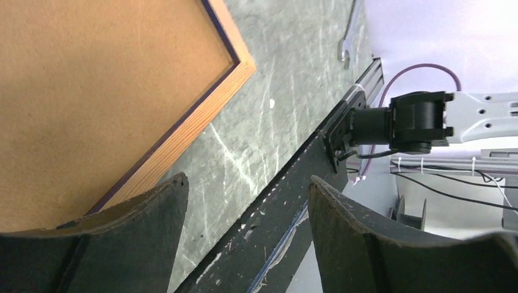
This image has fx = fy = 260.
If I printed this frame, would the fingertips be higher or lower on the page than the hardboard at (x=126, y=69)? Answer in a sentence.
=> In the frame, the fingertips appear lower than the hardboard at (x=126, y=69).
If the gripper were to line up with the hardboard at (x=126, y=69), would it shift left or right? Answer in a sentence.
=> The hardboard at (x=126, y=69) lies to the gripper's left.
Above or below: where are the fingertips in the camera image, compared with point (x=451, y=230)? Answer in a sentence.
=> In the camera image, the fingertips are above point (x=451, y=230).
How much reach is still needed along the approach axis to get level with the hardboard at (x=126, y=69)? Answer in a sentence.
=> The hardboard at (x=126, y=69) lies ahead of the gripper tips, along the gripper axis, by 5.4 centimetres.
